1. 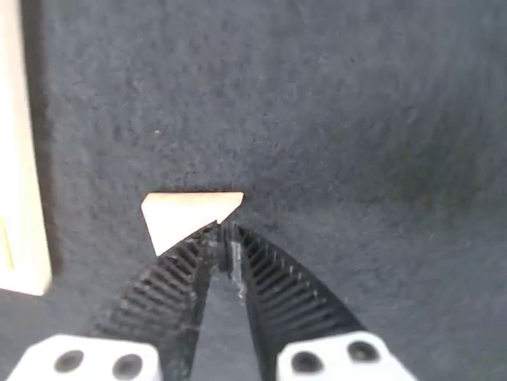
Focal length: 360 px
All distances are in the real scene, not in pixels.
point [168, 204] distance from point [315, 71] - 7 centimeters
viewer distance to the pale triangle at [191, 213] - 13 centimeters
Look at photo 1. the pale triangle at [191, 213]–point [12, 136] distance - 6 centimeters
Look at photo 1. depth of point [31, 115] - 12 centimeters
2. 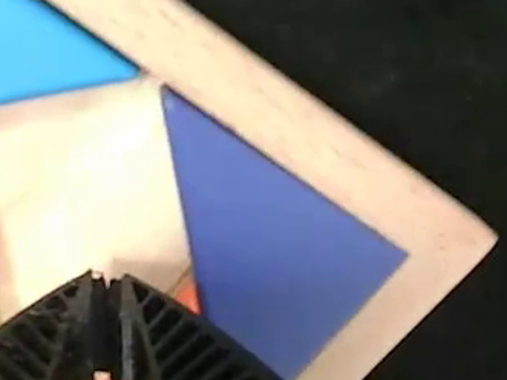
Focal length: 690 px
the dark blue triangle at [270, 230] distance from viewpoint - 11 centimeters
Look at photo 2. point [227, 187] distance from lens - 11 centimeters
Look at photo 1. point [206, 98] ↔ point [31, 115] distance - 6 centimeters
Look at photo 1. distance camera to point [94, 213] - 14 centimeters
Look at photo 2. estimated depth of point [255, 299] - 12 centimeters
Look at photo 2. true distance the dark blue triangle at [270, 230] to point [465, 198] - 3 centimeters
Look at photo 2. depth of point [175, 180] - 11 centimeters
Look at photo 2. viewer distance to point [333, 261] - 11 centimeters
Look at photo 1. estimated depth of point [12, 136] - 11 centimeters
